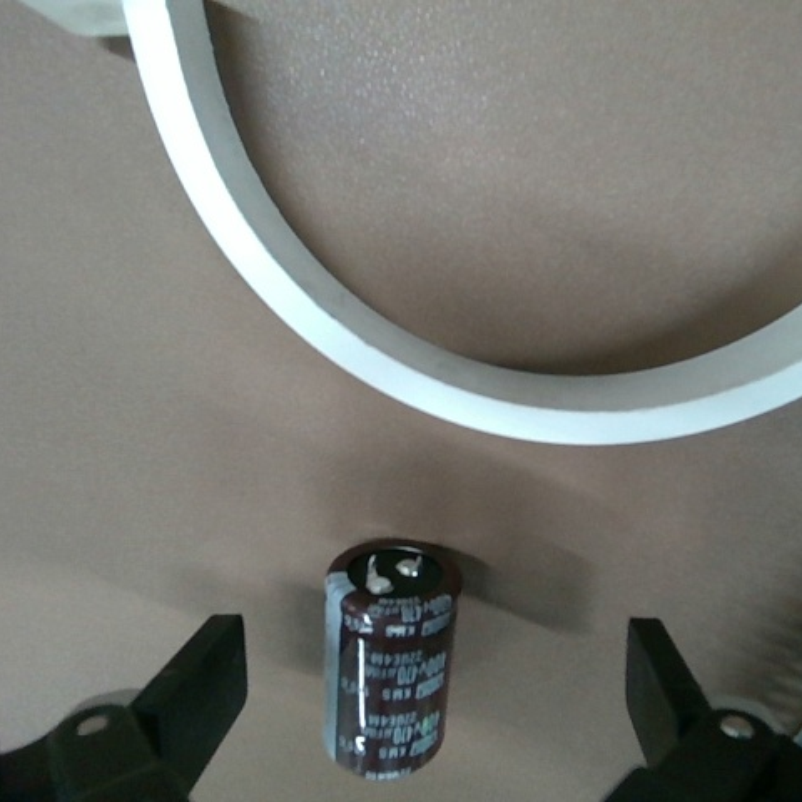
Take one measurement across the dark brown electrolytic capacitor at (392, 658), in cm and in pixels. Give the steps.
Real size ≈ 2.8 cm
Opposite edges: (325, 658), (451, 659)
Size in the image = sqrt((451 - 325)^2 + (659 - 658)^2) = 126 px
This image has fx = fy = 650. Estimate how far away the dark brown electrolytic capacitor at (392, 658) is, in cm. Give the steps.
Distance from the camera = focal length * real size / size in the image = 650 * 2.8 / 126 = 14.4 cm
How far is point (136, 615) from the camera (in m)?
0.170
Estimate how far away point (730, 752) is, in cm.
9.8
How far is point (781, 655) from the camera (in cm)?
16.3
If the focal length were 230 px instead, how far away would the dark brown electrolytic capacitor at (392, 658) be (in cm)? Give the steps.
Distance from the camera = focal length * real size / size in the image = 230 * 2.8 / 126 = 5.1 cm
